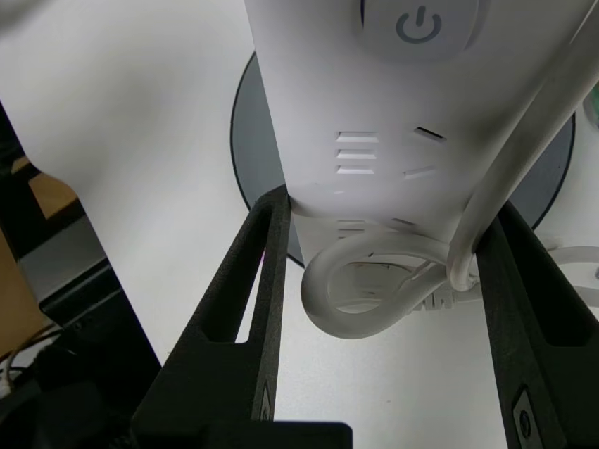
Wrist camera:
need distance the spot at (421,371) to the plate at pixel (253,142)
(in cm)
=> 19.7cm.
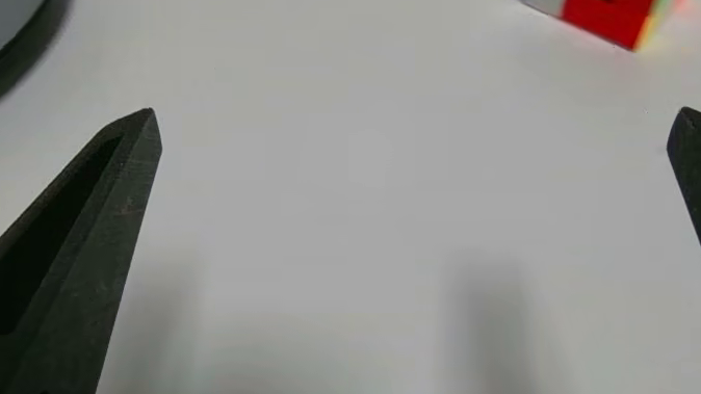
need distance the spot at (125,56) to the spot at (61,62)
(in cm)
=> 2.7cm.
